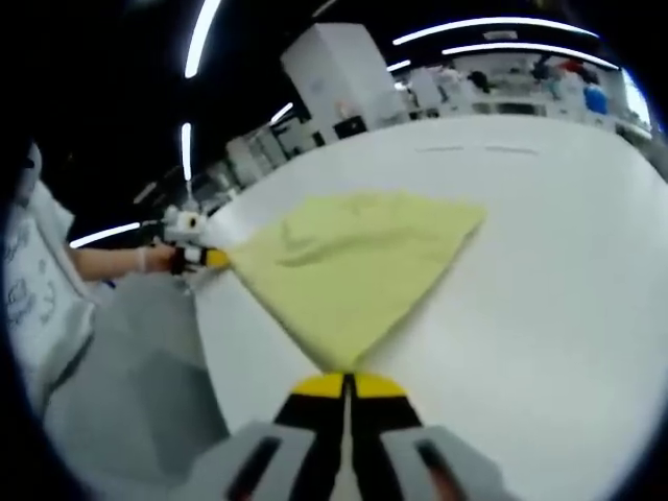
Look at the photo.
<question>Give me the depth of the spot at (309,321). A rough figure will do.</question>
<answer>I'd estimate 0.18 m.</answer>
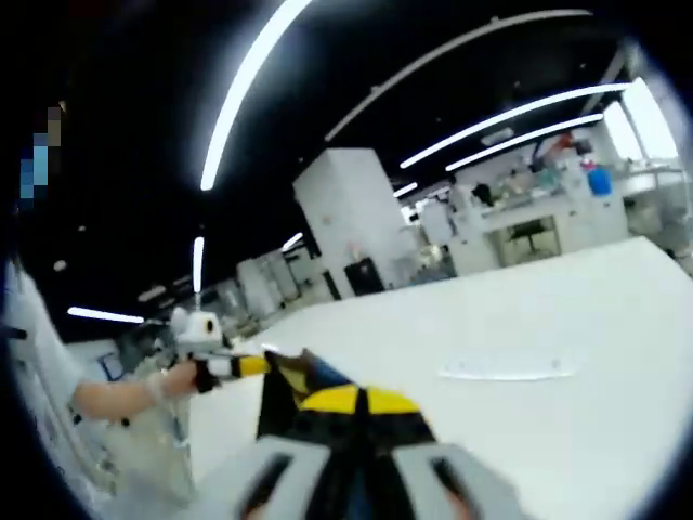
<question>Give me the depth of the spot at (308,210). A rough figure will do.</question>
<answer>I'd estimate 3.32 m.</answer>
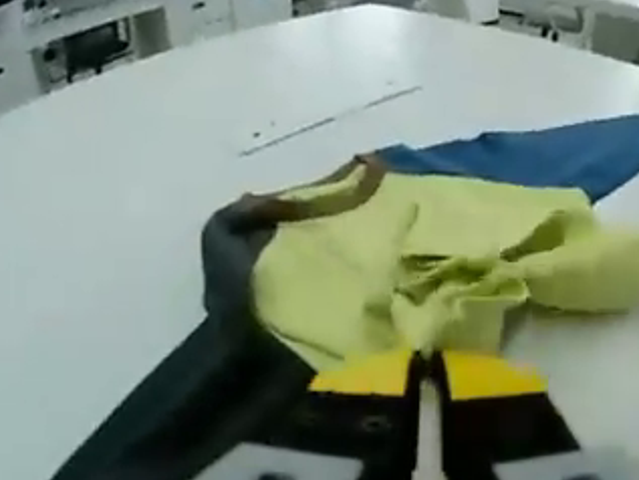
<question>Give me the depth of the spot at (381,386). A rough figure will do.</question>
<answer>I'd estimate 0.09 m.</answer>
